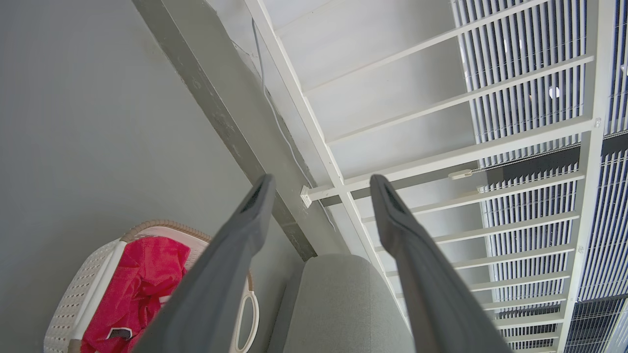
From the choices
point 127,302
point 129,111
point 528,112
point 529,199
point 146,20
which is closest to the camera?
point 127,302

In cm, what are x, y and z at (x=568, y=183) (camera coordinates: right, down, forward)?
(90.3, 5.0, 80.6)

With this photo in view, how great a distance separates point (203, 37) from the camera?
670 millimetres

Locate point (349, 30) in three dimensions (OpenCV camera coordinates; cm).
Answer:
(12.9, -49.8, 85.5)

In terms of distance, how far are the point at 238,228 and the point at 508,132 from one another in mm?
971

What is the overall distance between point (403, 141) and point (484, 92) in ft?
1.295

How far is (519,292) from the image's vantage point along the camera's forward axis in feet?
3.384

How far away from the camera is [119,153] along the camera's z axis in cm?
45.3

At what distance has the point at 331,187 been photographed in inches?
37.13

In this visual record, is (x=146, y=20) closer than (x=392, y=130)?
Yes

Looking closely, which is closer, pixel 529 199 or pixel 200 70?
pixel 200 70

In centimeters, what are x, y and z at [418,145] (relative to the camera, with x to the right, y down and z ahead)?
(45.9, -10.4, 104.4)

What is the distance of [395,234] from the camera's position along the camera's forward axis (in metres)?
0.079

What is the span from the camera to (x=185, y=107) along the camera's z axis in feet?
2.088

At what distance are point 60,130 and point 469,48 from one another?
0.942m

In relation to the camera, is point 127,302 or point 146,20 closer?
point 127,302

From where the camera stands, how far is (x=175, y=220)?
1.714 feet

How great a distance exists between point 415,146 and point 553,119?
45.5 cm

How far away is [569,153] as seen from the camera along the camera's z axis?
2.582 feet

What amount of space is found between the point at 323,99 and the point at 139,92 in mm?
656

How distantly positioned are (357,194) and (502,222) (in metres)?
0.592

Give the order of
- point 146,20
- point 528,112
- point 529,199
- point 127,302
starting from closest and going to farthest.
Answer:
point 127,302 < point 146,20 < point 528,112 < point 529,199

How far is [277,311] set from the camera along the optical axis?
29.10 inches
